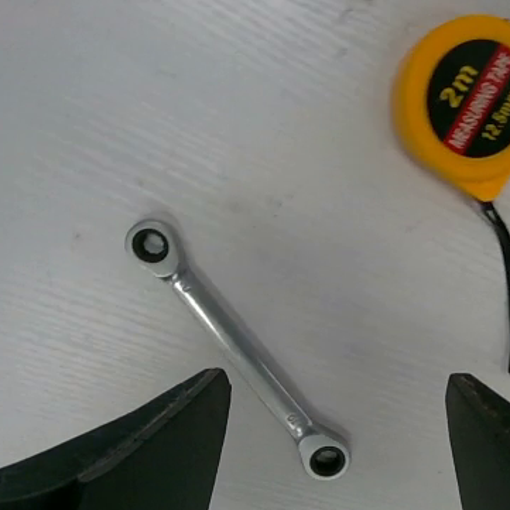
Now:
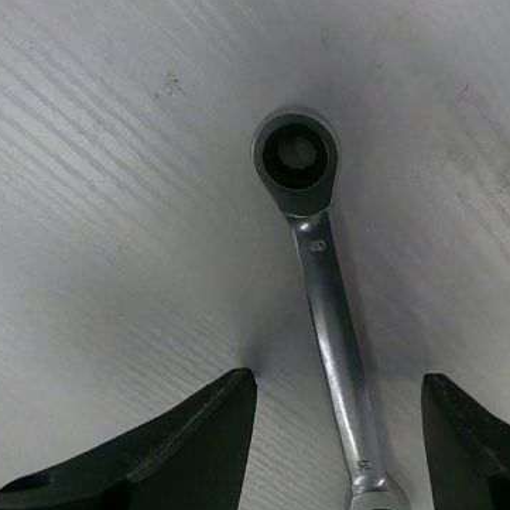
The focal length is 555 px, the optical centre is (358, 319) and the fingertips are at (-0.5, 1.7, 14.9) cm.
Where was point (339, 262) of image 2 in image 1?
[211, 293]
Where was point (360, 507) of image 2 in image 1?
[309, 449]
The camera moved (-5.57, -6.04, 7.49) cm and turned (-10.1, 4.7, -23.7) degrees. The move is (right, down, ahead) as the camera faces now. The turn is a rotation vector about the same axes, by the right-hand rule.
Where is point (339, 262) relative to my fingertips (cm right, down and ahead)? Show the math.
Same point in image 1: (211, 293)
Lens distortion: small
Without the rotation = (211, 293) rotated by (10.1, -4.7, 23.7) degrees = (202, 123)
Parallax in y = 123 - 262 = -139 px
Pixels from centre = 123 - 319 = -196 px
Depth = (focal length · move down - pixels from centre · move ahead) / parallax = (555 · (-6.04) - (-196) · 7.49) / (-139) = (-3352.2 - (-1468.04)) / (-139) = -1884.16 / (-139) = 13.6 cm
Right of the camera = (x - centre x) · depth / focal length = (339 - 358) · 13.6 / 555 = -0.5 cm
Down from the camera = (y - centre y) · depth / focal length = (262 - 319) · 13.6 / 555 = -1.4 cm
From the fingertips = (right, down, depth) - fingertips = (-0.5, -1.4, 13.6) - (-0.5, 1.7, 14.9) = (0.0, -3.1, -1.3) cm
Between the fingers? no
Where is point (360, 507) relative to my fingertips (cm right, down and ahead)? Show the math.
Same point in image 1: (309, 449)
Lens distortion: small
Without the rotation = (309, 449) rotated by (10.1, -4.7, 23.7) degrees = (237, 313)
Parallax in y = 313 - 507 = -194 px
Pixels from centre = 313 - 319 = -6 px
Depth = (focal length · move down - pixels from centre · move ahead) / parallax = (555 · (-6.04) - (-6) · 7.49) / (-194) = (-3352.2 - (-44.94)) / (-194) = -3307.26 / (-194) = 17.0 cm
Right of the camera = (x - centre x) · depth / focal length = (360 - 358) · 17.0 / 555 = 0.1 cm
Down from the camera = (y - centre y) · depth / focal length = (507 - 319) · 17.0 / 555 = 5.8 cm
From the fingertips = (right, down, depth) - fingertips = (0.1, 5.8, 17.0) - (-0.5, 1.7, 14.9) = (0.6, 4.1, 2.1) cm
Between the fingers? no
